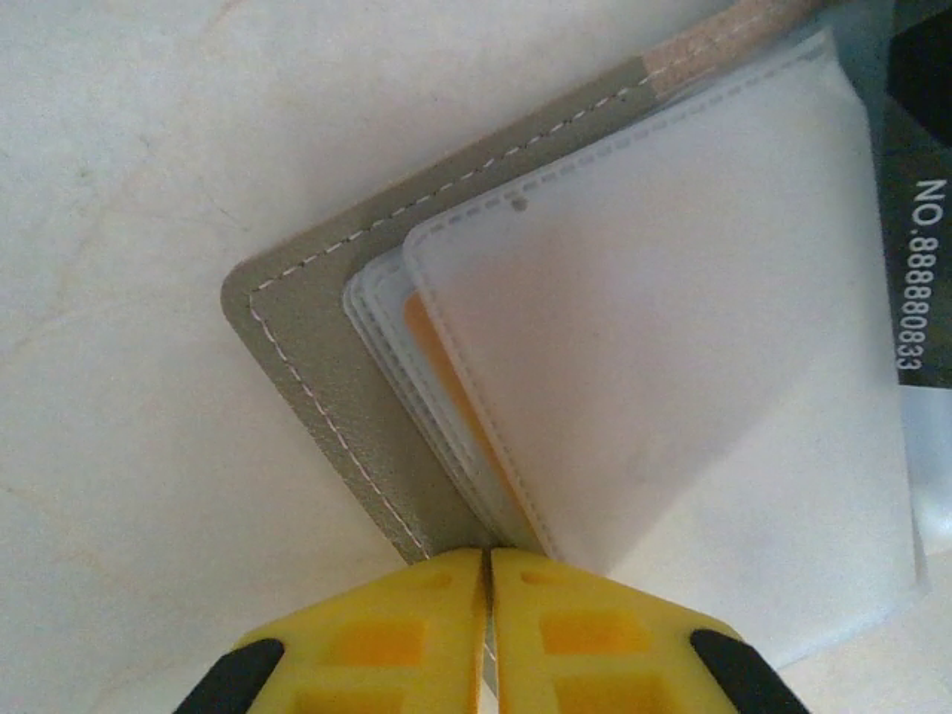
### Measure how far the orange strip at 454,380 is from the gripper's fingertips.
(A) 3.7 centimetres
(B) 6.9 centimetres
A

